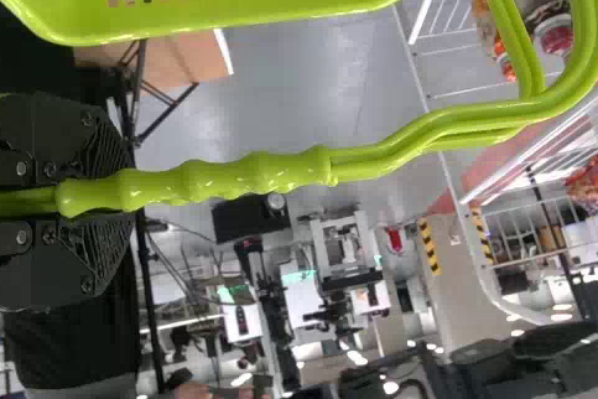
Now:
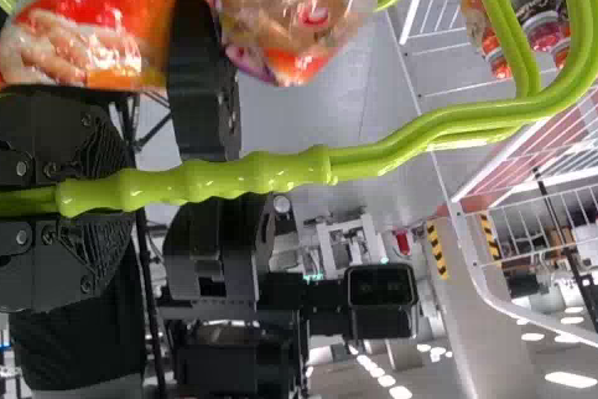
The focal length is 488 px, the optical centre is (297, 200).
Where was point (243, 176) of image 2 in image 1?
moved
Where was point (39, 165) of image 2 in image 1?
on the gripper
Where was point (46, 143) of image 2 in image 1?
on the gripper
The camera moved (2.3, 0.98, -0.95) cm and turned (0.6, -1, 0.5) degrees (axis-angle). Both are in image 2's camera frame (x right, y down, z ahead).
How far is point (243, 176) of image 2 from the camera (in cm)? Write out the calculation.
Match in image 1: it moved, so can't triangulate
Depth by eye: about 14.6 cm
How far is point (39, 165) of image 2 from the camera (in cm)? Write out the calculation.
Match in image 1: it moves with the camera, so can't triangulate
Depth by eye: about 14.9 cm
